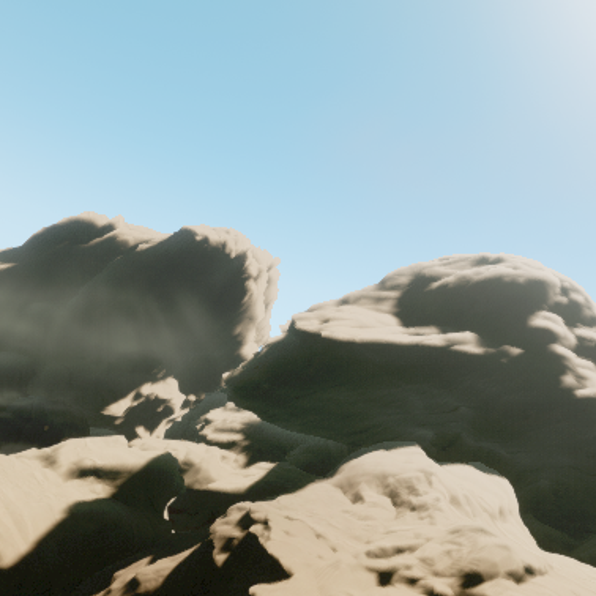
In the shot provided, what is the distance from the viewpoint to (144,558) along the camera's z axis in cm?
1869

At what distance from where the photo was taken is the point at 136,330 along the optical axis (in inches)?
2308

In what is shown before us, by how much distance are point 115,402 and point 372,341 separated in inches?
1352

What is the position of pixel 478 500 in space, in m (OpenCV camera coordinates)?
(7.81, 8.79, 20.84)

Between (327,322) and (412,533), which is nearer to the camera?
(412,533)

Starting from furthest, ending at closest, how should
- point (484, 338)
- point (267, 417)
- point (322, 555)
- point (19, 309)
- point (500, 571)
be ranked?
point (19, 309) → point (267, 417) → point (484, 338) → point (322, 555) → point (500, 571)

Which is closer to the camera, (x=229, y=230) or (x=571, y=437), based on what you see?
(x=571, y=437)

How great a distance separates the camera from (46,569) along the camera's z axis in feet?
79.4

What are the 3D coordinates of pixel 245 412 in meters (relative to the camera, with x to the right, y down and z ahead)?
(-6.18, 13.93, 60.08)

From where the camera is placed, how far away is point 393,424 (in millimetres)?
35788

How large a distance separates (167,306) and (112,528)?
3390 centimetres

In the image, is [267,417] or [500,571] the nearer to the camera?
[500,571]

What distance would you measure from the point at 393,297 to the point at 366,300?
2.39 metres

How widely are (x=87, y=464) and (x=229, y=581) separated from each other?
67.6ft

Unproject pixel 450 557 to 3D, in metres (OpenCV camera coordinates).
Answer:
(4.59, 7.83, 14.47)

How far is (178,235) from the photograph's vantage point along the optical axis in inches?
2495

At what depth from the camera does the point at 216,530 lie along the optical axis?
57.1 ft

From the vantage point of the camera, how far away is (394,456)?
883 inches

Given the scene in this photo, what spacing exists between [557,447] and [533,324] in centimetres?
882

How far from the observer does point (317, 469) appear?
128 ft

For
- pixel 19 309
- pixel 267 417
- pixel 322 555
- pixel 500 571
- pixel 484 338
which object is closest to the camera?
pixel 500 571

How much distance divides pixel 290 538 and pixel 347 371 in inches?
604

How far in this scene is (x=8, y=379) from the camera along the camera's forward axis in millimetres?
52997
